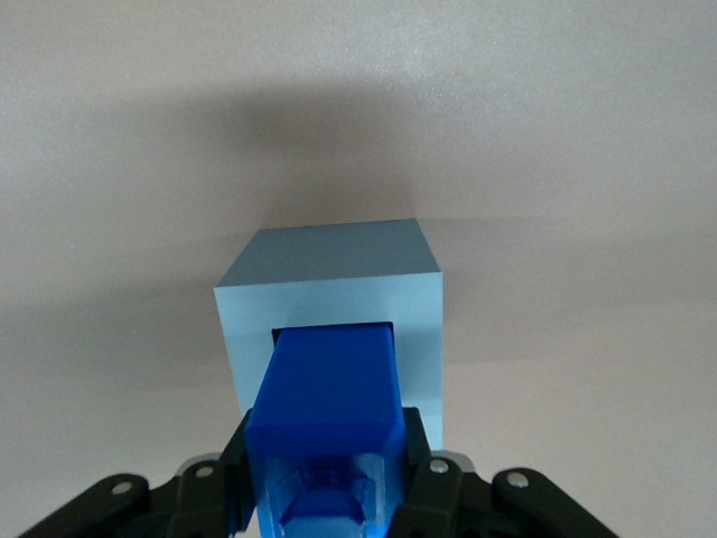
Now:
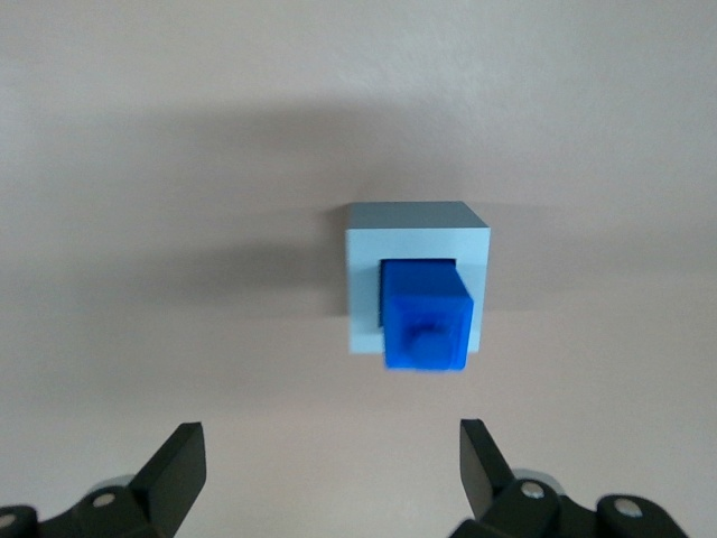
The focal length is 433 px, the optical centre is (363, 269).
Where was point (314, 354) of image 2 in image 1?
hidden
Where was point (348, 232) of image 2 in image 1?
[219, 292]
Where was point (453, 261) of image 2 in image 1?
[388, 326]
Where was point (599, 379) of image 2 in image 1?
[621, 441]
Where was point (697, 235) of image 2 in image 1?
out of view
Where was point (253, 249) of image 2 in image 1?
[130, 299]
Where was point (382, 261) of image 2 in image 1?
[275, 332]
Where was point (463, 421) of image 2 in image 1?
on the gripper
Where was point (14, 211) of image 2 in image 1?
out of view
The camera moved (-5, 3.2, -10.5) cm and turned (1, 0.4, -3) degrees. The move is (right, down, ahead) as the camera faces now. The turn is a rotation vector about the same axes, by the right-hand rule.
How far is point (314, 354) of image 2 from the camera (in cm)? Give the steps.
In image 1: hidden, so can't triangulate
Depth by eye ≈ 39.6 cm
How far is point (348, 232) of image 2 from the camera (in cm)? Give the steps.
In image 1: (219, 292)
Lens distortion: small
With the camera's turn undone = (219, 292) rotated by (-1, -0.4, 3) degrees = (214, 292)
Shift in x = 214 − 348 = -134 px
Pixels from centre = 214 − 363 = -149 px
Depth = (focal length × move right − pixels from centre × move ahead) ÷ shift = (433 × (-5) − (-149) × (-10.5)) ÷ (-134) = (-2165 − 1564.5) ÷ (-134) = -3729.5 ÷ (-134) = 27.8 cm
